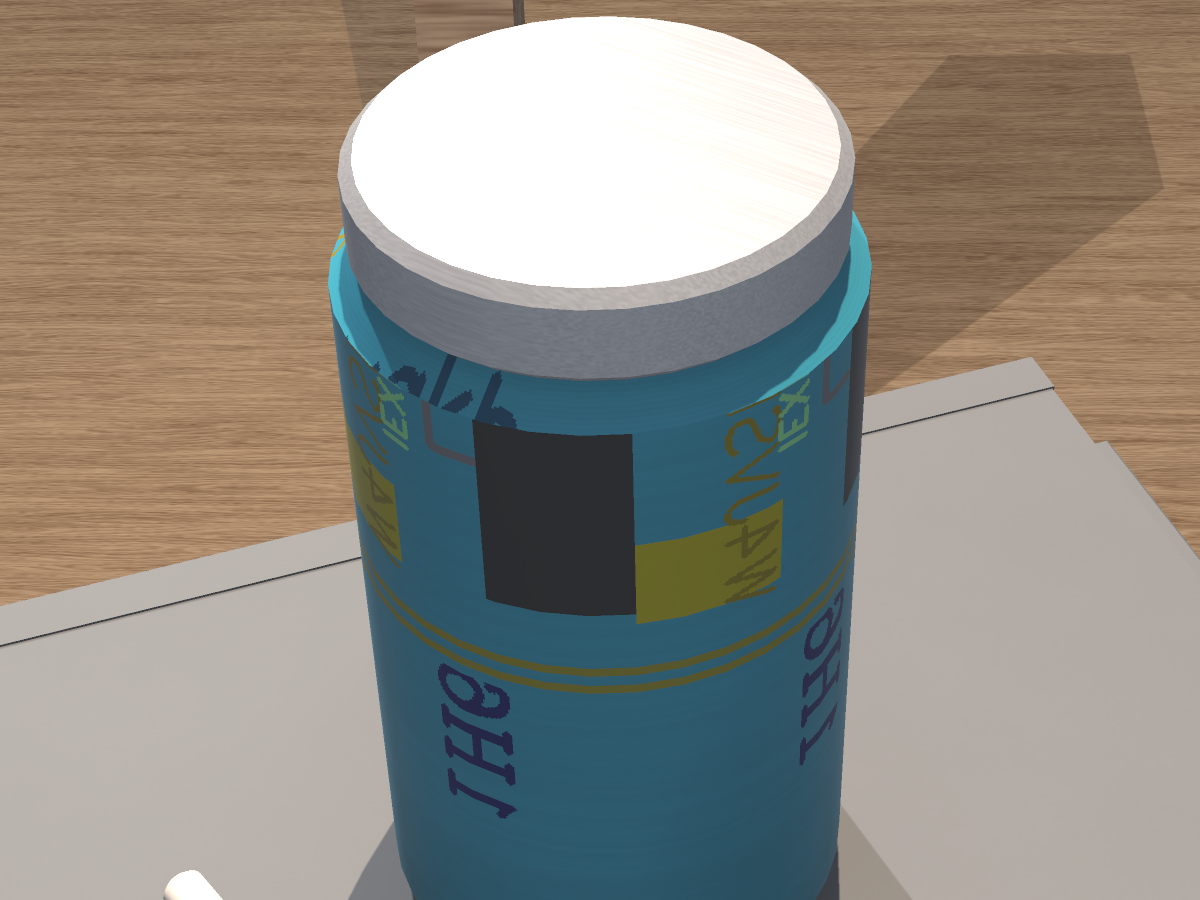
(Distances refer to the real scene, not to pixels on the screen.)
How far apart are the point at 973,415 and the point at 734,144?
0.193 m

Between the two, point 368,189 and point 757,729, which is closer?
point 368,189

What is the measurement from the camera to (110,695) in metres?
0.452

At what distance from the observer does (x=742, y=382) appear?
0.316m

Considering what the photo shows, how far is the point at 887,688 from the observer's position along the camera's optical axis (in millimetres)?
448

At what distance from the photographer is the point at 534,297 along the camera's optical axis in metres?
0.304

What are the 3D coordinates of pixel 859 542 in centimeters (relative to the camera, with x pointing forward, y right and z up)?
(47.8, 5.1, -1.8)

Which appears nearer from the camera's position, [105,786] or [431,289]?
[431,289]

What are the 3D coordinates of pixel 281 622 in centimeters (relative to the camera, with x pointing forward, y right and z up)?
(46.5, -6.1, -3.3)

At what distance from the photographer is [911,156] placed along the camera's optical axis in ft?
9.625

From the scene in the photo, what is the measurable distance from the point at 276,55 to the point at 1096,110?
3.463 feet

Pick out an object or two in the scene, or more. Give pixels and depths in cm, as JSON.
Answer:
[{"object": "jar", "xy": [606, 459], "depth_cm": 31.5}]

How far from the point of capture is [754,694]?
35.3 cm

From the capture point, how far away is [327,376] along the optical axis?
2.637m

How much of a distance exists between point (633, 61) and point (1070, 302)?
2.419m

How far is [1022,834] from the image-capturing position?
0.420 m

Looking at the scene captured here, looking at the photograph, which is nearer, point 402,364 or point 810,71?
point 402,364

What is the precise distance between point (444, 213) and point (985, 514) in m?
0.198
